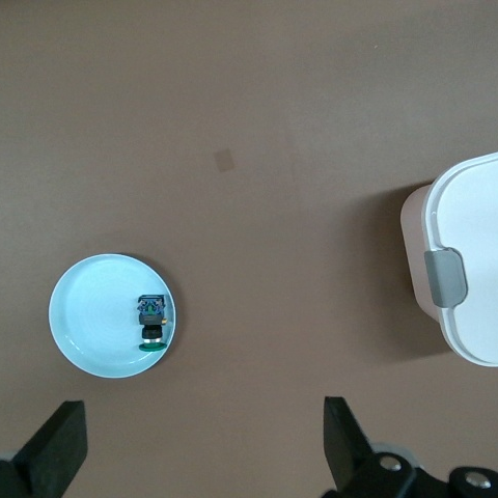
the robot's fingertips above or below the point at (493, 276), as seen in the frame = Below.
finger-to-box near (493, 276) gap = 15.6 inches.
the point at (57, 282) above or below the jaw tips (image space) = Above.
